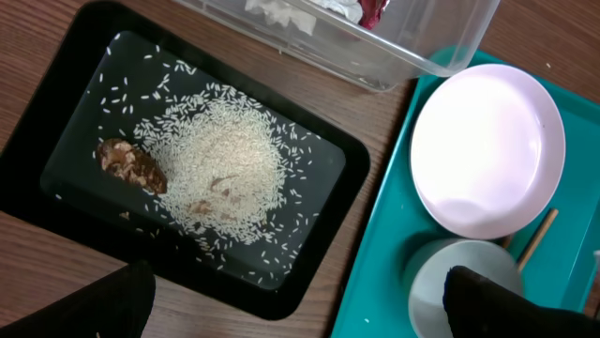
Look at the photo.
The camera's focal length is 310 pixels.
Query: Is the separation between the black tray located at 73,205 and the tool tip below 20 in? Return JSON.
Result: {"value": true}
